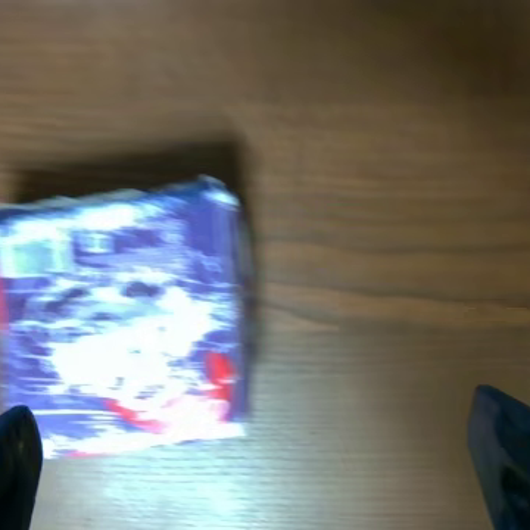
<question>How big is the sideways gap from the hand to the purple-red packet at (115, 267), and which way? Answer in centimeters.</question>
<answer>Left by 5.7 cm.</answer>
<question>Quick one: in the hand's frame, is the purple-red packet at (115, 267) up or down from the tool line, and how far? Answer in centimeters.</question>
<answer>Down by 2.0 cm.</answer>
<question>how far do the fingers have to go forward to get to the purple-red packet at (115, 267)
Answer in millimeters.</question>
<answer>~124 mm.</answer>
